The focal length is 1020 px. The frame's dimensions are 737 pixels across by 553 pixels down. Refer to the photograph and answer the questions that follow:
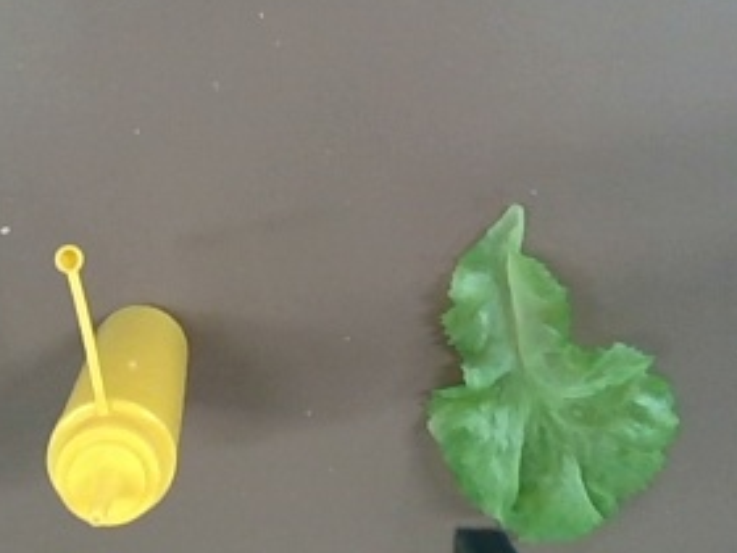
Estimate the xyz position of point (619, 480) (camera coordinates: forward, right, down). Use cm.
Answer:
(54.6, 12.4, 10.1)

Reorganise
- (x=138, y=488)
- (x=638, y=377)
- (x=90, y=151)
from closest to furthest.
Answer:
(x=138, y=488), (x=90, y=151), (x=638, y=377)

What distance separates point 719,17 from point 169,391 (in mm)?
315

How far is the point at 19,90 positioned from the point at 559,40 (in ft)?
0.855

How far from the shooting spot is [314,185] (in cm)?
49.8

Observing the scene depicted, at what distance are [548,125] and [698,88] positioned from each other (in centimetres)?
7.4

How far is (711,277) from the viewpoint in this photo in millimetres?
534

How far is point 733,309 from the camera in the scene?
1.770ft

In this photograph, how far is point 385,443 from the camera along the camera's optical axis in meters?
0.533

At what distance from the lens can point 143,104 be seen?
1.566 feet

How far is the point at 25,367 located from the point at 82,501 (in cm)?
16.1

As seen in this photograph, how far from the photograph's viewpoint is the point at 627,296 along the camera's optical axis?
0.531 metres

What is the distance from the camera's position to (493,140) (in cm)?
50.4

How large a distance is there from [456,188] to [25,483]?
0.868ft

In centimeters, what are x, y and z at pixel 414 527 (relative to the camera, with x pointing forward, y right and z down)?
(54.6, 2.2, 12.8)

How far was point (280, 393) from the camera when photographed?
52.0cm

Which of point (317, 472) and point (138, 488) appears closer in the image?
point (138, 488)

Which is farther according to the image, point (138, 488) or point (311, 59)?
point (311, 59)

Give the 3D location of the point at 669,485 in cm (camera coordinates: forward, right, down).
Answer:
(55.8, 15.2, 10.6)

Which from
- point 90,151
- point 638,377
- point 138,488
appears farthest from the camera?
point 638,377

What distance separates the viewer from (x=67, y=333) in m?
0.499

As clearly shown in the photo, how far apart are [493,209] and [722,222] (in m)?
0.114

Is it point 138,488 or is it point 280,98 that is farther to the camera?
point 280,98
